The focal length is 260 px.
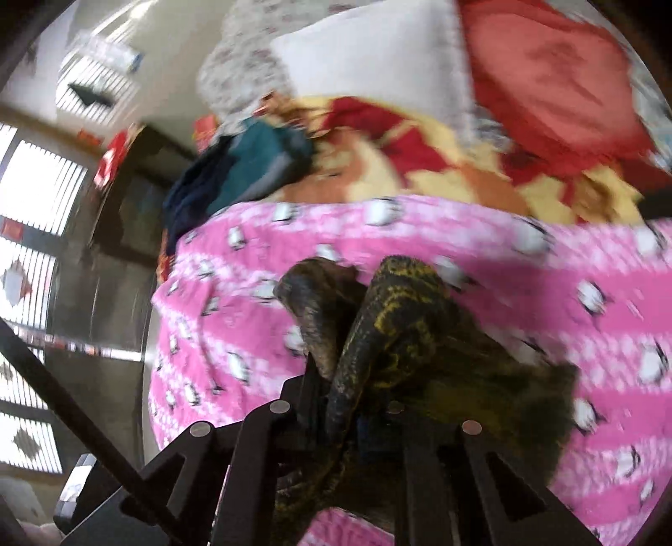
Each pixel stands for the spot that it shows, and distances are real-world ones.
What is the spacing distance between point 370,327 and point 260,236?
1.300 ft

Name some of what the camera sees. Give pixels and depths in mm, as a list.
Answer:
- cloth [402, 318]: 70 mm
- piled clothes [248, 167]: 499 mm

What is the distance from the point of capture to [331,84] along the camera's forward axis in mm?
390

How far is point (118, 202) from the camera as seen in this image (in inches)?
45.79

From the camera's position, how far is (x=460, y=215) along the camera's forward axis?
0.25m

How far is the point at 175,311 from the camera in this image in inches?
17.51

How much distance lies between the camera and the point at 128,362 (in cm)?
173.8

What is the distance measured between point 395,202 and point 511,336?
0.21 m

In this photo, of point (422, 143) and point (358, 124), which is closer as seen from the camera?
point (422, 143)

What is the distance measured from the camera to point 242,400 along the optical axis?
356 mm

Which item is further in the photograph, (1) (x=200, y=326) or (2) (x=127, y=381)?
(2) (x=127, y=381)

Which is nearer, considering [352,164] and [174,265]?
[352,164]

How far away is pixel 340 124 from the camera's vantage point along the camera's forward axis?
1.321 ft

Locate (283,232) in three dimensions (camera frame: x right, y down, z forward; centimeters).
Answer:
(-7.9, -9.2, 41.4)

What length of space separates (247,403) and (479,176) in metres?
0.45

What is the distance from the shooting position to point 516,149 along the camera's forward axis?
0.32 meters

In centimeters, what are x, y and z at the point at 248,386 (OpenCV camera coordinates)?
(-12.0, 14.0, 34.0)

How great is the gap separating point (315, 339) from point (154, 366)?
67.3 centimetres
